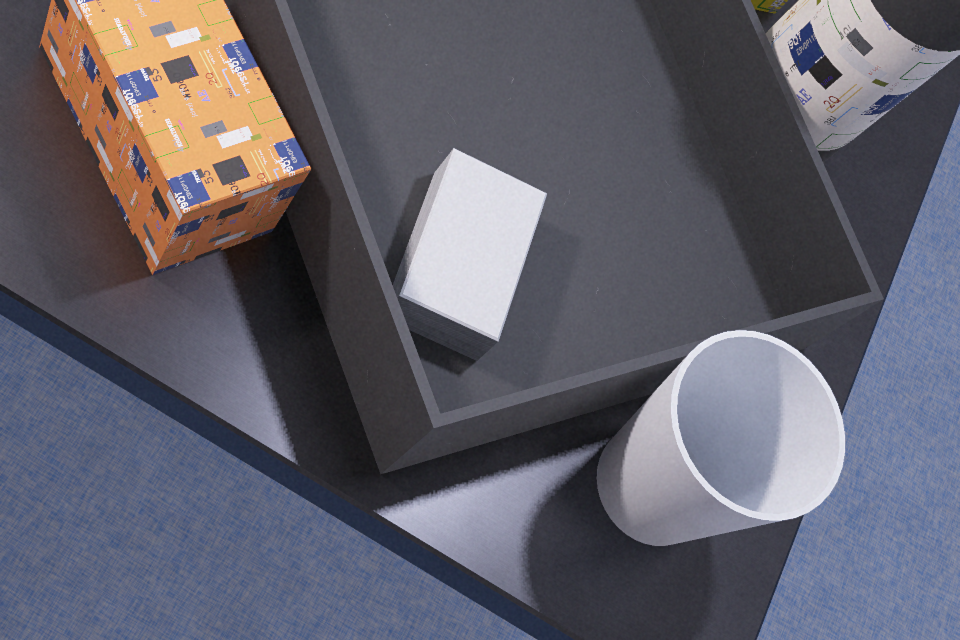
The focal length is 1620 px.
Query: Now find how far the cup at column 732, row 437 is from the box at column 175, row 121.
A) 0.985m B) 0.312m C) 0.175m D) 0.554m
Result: B) 0.312m
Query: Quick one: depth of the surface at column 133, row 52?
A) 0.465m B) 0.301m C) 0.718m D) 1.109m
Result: C) 0.718m
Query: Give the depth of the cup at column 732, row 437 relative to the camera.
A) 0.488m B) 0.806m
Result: B) 0.806m
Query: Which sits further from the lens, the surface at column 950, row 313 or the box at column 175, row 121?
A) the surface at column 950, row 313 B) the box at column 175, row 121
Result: A) the surface at column 950, row 313
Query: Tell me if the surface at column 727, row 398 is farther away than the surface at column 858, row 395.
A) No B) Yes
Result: A) No
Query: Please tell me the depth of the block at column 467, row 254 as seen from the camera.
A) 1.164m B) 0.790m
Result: B) 0.790m
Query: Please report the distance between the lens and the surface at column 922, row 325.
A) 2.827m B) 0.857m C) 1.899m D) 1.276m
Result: C) 1.899m
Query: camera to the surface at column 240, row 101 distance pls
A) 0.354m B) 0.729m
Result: B) 0.729m
